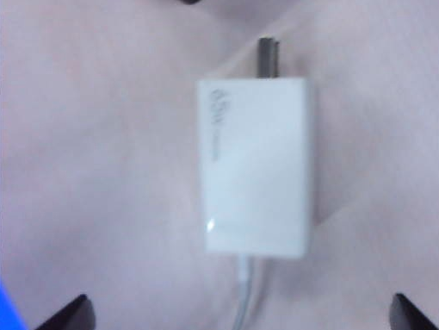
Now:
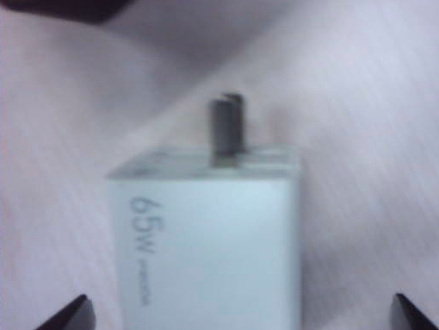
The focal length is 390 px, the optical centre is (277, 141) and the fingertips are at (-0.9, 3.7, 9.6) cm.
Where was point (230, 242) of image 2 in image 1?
[267, 118]
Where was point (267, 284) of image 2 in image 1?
[287, 145]
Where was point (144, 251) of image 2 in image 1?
[216, 124]
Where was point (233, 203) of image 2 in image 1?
[270, 92]
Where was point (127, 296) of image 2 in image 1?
[204, 155]
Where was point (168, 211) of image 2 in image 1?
[231, 99]
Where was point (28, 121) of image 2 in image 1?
[145, 64]
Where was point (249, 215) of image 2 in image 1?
[279, 100]
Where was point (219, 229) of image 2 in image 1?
[262, 109]
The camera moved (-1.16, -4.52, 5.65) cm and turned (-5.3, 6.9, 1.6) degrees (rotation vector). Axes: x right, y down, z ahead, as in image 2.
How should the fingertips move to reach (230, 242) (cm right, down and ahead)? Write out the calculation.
Match in image 1: (267, 118)
Lens distortion: small
With the camera's turn undone = (267, 118) rotated by (5.3, -6.9, -1.6) degrees = (218, 82)
Parallax in y = 82 − 242 = -160 px
Pixels from centre = 82 − 141 = -59 px
Depth = (focal length × move down − pixels from centre × move ahead) / parallax = (390 × (-4.52) − (-59) × 5.65) / (-160) = (-1762.8 − (-333.35)) / (-160) = -1429.45 / (-160) = 8.9 cm
Right of the camera = (x − centre x) × depth / focal length = (230 − 277) × 8.9 / 390 = -1.1 cm
Down from the camera = (y − centre y) × depth / focal length = (242 − 141) × 8.9 / 390 = 2.3 cm
From the fingertips = (right, down, depth) − fingertips = (-1.1, 2.3, 8.9) − (-0.9, 3.7, 9.6) = (-0.2, -1.4, -0.7) cm
Would closing now pinch that exact spot? maybe
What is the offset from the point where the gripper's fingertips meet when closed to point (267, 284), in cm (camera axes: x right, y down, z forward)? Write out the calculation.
Match in image 1: (287, 145)
Lens distortion: small
With the camera's turn undone = (287, 145) rotated by (5.3, -6.9, -1.6) degrees = (239, 109)
Parallax in y = 109 − 284 = -175 px
Pixels from centre = 109 − 141 = -32 px
Depth = (focal length × move down − pixels from centre × move ahead) / parallax = (390 × (-4.52) − (-32) × 5.65) / (-175) = (-1762.8 − (-180.8)) / (-175) = -1582 / (-175) = 9.0 cm
Right of the camera = (x − centre x) × depth / focal length = (267 − 277) × 9.0 / 390 = -0.2 cm
Down from the camera = (y − centre y) × depth / focal length = (284 − 141) × 9.0 / 390 = 3.3 cm
From the fingertips = (right, down, depth) − fingertips = (-0.2, 3.3, 9.0) − (-0.9, 3.7, 9.6) = (0.7, -0.4, -0.6) cm
Would closing now pinch that exact spot? yes
